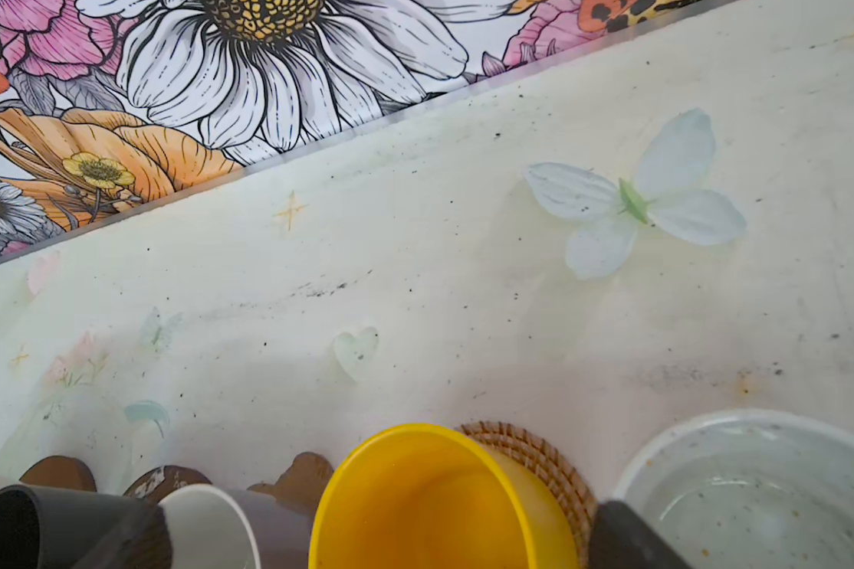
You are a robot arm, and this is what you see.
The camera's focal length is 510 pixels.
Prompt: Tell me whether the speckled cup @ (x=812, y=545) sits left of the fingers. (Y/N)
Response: N

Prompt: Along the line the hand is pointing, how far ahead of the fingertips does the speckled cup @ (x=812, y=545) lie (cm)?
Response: approx. 6.0 cm

